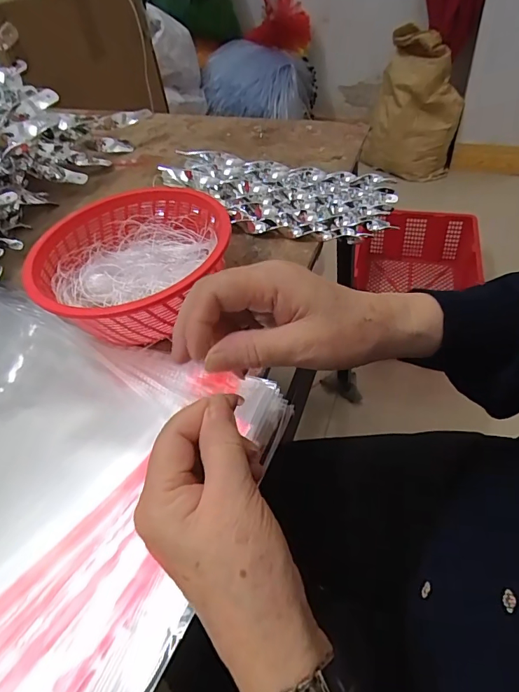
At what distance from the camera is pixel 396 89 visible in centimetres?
166.2

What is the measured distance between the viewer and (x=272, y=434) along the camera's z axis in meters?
0.350

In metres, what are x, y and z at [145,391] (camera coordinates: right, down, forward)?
(-0.092, 0.035, 0.368)

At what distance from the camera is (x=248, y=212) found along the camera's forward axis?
500 mm

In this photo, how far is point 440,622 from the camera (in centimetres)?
34.3

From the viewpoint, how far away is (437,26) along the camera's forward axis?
1437mm

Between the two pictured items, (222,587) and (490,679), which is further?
(490,679)

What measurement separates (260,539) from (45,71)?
1.061 metres

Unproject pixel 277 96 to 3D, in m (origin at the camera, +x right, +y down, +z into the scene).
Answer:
(0.066, -0.961, 1.580)

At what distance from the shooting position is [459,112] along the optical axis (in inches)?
66.21

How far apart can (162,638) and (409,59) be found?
193.9cm

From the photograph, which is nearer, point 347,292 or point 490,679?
point 347,292

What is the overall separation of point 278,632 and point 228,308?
153 mm

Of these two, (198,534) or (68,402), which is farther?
(68,402)

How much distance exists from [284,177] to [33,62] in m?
0.720

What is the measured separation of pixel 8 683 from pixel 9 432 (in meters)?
0.174

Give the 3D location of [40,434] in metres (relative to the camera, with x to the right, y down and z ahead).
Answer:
(-0.172, 0.068, 0.365)

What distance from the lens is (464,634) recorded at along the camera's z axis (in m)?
0.335

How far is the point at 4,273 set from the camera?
0.521 meters

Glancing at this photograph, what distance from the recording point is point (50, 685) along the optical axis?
25.5cm

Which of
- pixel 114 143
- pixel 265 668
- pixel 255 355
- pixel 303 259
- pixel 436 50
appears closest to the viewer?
pixel 265 668

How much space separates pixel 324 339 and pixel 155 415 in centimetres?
17.3

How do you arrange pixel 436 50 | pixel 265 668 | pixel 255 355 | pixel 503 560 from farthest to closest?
pixel 436 50
pixel 503 560
pixel 255 355
pixel 265 668
